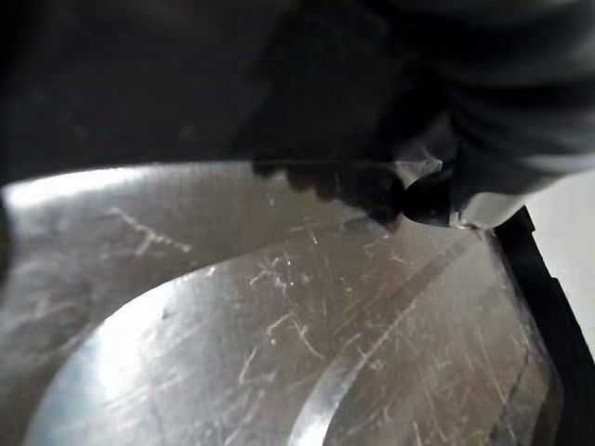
<question>how far away is the scratched shell seen at column 280, row 316 from the camera in this shot
Answer in cm. Digits only.</question>
<answer>8.3</answer>
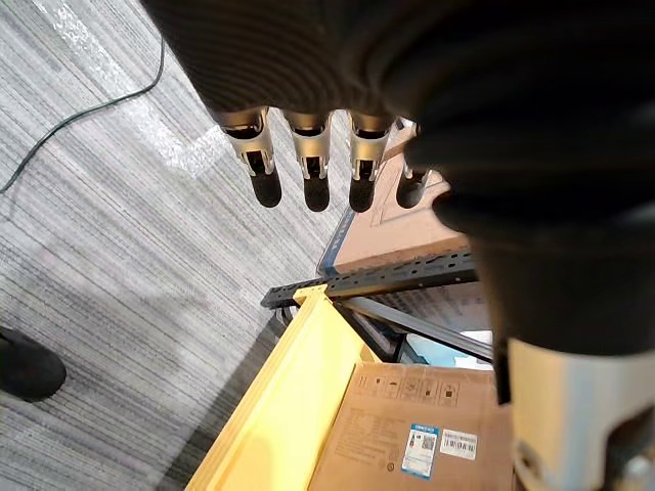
<question>how far away is the surface at column 10, row 473 from the camera in this shot
Answer in cm. Digits only.</question>
<answer>39.7</answer>
